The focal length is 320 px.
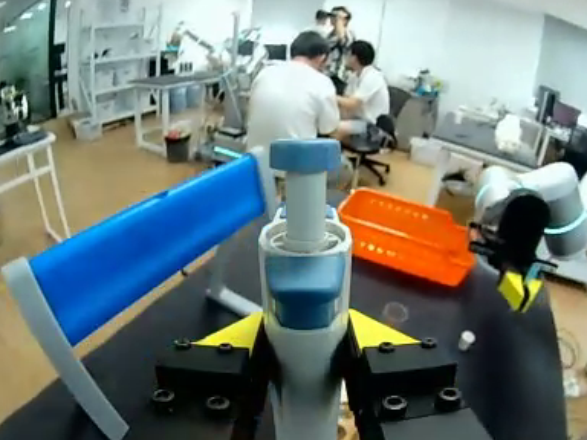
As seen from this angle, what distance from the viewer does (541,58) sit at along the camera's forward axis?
340.2cm

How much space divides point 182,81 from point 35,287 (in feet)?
10.453

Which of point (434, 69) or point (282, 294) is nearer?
point (282, 294)

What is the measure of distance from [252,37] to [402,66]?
247.3cm

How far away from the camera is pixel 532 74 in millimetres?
3578

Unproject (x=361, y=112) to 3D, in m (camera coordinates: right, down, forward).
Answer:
(0.564, -0.889, 2.548)

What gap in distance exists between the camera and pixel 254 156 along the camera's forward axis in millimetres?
356

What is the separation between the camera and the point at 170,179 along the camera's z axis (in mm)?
2654

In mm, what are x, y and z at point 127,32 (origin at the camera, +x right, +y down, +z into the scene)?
(-2436, -2638, 3665)

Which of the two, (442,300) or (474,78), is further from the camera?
(474,78)

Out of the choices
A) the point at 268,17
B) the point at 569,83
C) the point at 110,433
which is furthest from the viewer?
the point at 268,17

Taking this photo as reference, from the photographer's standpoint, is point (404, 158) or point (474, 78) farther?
point (474, 78)

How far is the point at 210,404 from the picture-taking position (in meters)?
0.067

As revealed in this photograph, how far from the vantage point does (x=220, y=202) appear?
1.040 feet

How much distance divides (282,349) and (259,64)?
3311mm

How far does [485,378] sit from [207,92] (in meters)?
5.357

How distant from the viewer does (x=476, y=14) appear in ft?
11.658

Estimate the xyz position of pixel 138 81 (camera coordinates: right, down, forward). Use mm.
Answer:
(-1628, -1400, 2871)

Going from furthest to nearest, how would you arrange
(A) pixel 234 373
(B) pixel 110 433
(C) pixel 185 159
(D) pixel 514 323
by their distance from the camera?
(C) pixel 185 159 → (D) pixel 514 323 → (B) pixel 110 433 → (A) pixel 234 373

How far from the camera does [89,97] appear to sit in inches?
138.36

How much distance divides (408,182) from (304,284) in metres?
3.157

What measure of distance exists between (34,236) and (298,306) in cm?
244.1

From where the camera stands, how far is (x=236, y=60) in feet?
9.187
